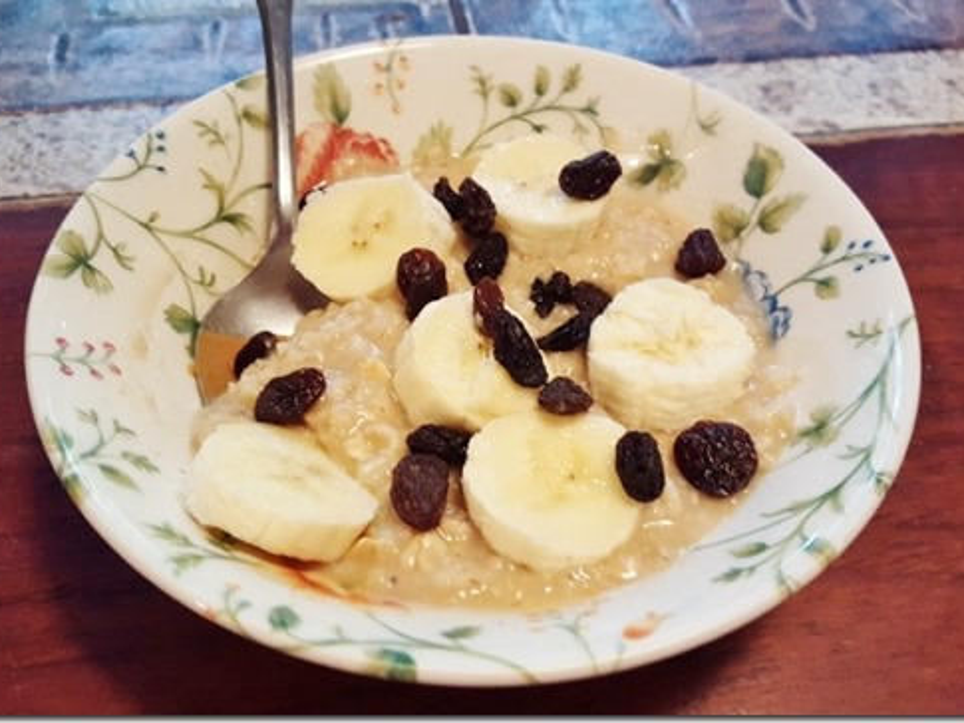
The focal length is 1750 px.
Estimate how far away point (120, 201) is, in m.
0.363
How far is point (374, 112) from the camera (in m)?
0.406
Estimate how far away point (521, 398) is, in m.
0.349
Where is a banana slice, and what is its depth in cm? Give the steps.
Location: (277, 491)
Edges: (195, 459), (366, 527)
Size in pixels = sqrt((366 - 195)^2 + (527 - 459)^2) = 184 px
Physical size ≈ 3.4 cm
Depth = focal length * physical size / size in pixels = 1750 * 3.4 / 184 = 32.3 cm
